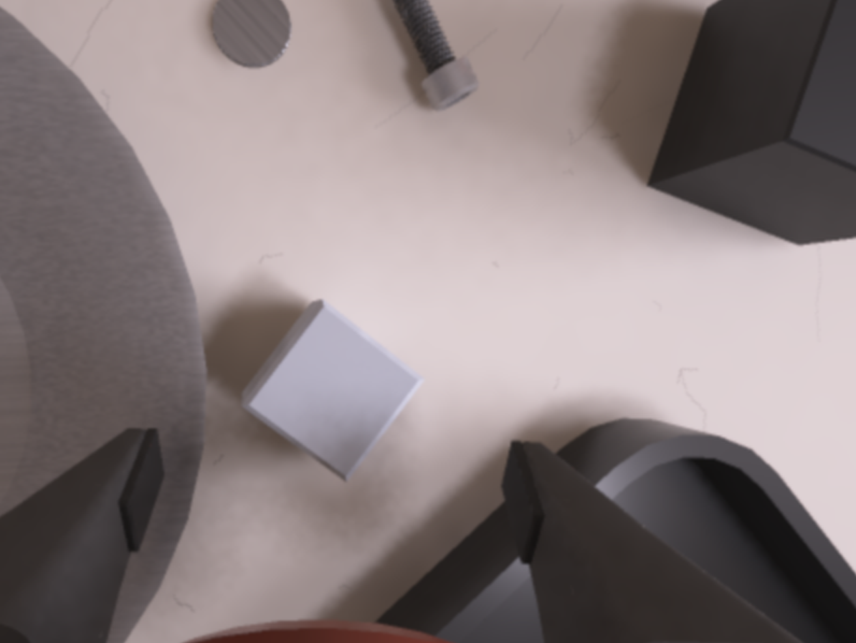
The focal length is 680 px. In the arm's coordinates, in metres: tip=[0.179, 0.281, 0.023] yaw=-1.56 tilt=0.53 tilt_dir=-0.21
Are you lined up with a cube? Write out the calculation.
Cube: pixel (819, 94)
Spot straight below the gripper: (330, 451)
Offset right in the image ≈ 0.092 m
Offset up in the image ≈ 0.076 m
Image right, in the arm's axes = (cos(yaw), sin(yaw)) = (cos(-1.56), sin(-1.56)) = (0.011, -1.000)
Image up, in the arm's axes = (-sin(yaw), cos(yaw)) = (1.000, 0.011)
Move = offset right × image right + offset up × image up = 0.092 × (0.011, -1.000) + 0.076 × (1.000, 0.011) = (0.077, -0.091) m
Goal = tip + move = (0.179, 0.281) + (0.077, -0.091) = (0.256, 0.190) m
Distance to move = √(0.077² + (-0.091)²) = 0.119 m
Lined up (within 0.02 m)? 0.119 ≥ 0.02, so no
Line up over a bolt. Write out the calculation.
Bolt: pixel (428, 36)
Spot straight below the gripper: (330, 451)
Offset right in the image ≈ 0.022 m
Offset up in the image ≈ 0.097 m
Image right, in the arm's axes = (cos(yaw), sin(yaw)) = (cos(-1.56), sin(-1.56)) = (0.011, -1.000)
Image up, in the arm's axes = (-sin(yaw), cos(yaw)) = (1.000, 0.011)
Move = offset right × image right + offset up × image up = 0.022 × (0.011, -1.000) + 0.097 × (1.000, 0.011) = (0.097, -0.021) m
Goal = tip + move = (0.179, 0.281) + (0.097, -0.021) = (0.276, 0.260) m
Distance to move = √(0.097² + (-0.021)²) = 0.099 m
Lined up before moving (within 0.02 m)? 0.099 ≥ 0.02, so no
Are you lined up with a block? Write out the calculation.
Block: pixel (331, 389)
Spot straight below the gripper: (330, 451)
Offset right in the image ≈ -0.001 m
Offset up in the image ≈ 0.014 m
Image right, in the arm's axes = (cos(yaw), sin(yaw)) = (cos(-1.56), sin(-1.56)) = (0.011, -1.000)
Image up, in the arm's axes = (-sin(yaw), cos(yaw)) = (1.000, 0.011)
Move = offset right × image right + offset up × image up = -0.001 × (0.011, -1.000) + 0.014 × (1.000, 0.011) = (0.014, 0.001) m
Goal = tip + move = (0.179, 0.281) + (0.014, 0.001) = (0.193, 0.282) m
Distance to move = √(0.014² + 0.001²) = 0.014 m
Lined up (within 0.02 m)? 0.014 < 0.02, so yes
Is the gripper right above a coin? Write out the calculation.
Coin: pixel (251, 25)
Spot straight below the gripper: (330, 451)
Offset right in the image ≈ -0.020 m
Offset up in the image ≈ 0.098 m
Image right, in the arm's axes = (cos(yaw), sin(yaw)) = (cos(-1.56), sin(-1.56)) = (0.011, -1.000)
Image up, in the arm's axes = (-sin(yaw), cos(yaw)) = (1.000, 0.011)
Move = offset right × image right + offset up × image up = -0.020 × (0.011, -1.000) + 0.098 × (1.000, 0.011) = (0.098, 0.021) m
Goal = tip + move = (0.179, 0.281) + (0.098, 0.021) = (0.277, 0.302) m
Distance to move = √(0.098² + 0.021²) = 0.100 m
Lined up (within 0.02 m)? 0.100 ≥ 0.02, so no
